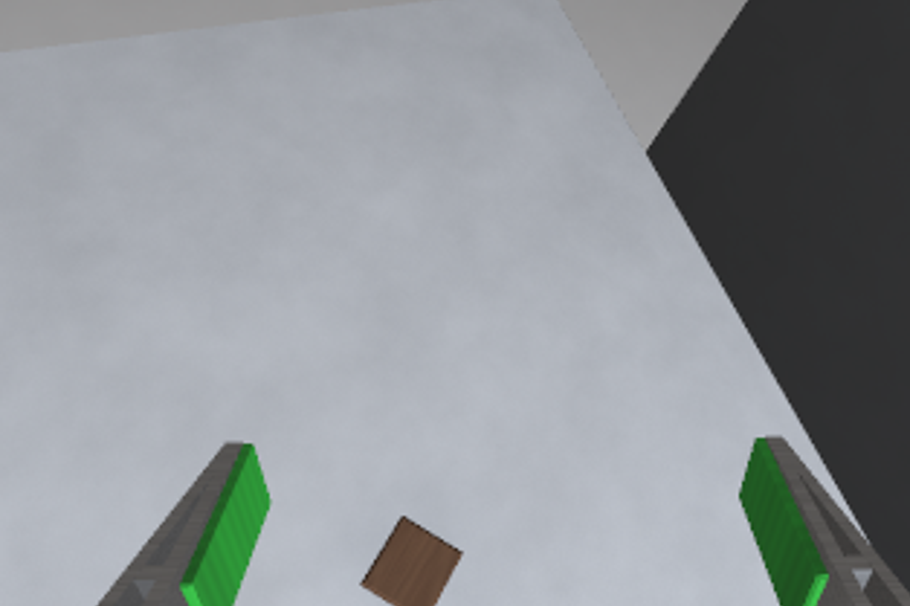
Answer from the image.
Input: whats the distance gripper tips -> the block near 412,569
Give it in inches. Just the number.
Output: 7.5
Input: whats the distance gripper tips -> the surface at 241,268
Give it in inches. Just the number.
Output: 11.2
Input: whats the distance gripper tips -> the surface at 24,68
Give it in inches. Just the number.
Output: 16.4
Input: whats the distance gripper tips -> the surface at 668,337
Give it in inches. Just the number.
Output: 11.8
